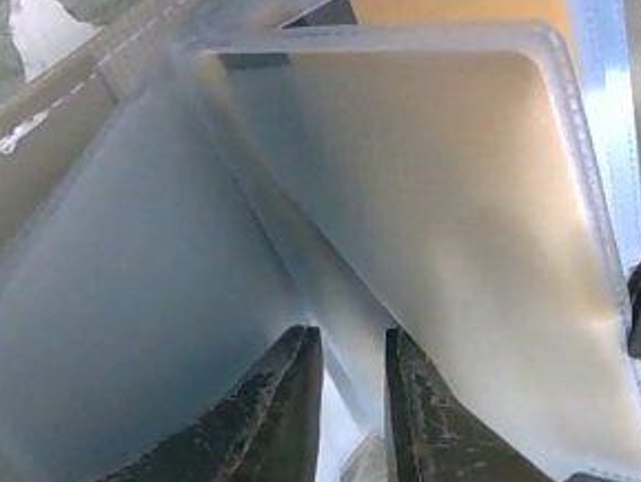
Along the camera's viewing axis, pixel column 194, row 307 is 0.133 m out.
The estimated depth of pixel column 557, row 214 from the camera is 0.105 m.
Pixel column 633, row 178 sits 0.193 m from the camera.
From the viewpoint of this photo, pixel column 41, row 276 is 0.116 m away.
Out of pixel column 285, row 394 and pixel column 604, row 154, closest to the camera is pixel column 285, row 394.
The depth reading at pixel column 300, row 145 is 0.122 m.
